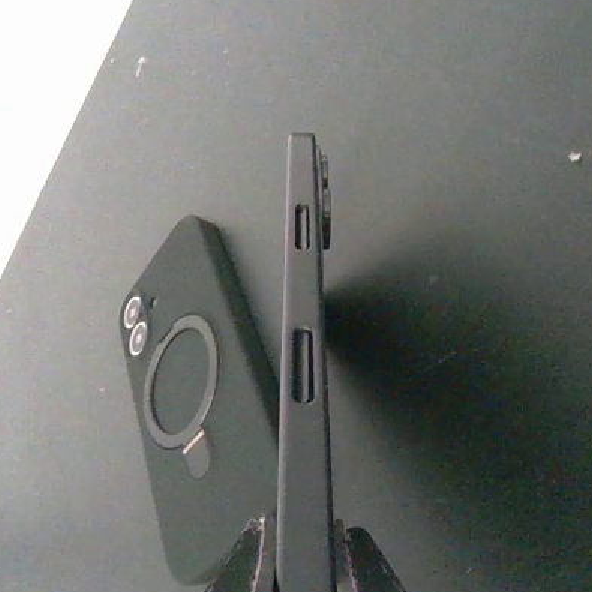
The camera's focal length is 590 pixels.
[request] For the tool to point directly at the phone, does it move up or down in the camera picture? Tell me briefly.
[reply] Up, in the image.
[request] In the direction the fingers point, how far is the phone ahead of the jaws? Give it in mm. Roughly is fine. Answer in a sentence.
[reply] It's 8 millimeters.
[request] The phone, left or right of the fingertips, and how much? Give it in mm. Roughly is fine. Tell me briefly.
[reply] Maybe 1 millimeter left.
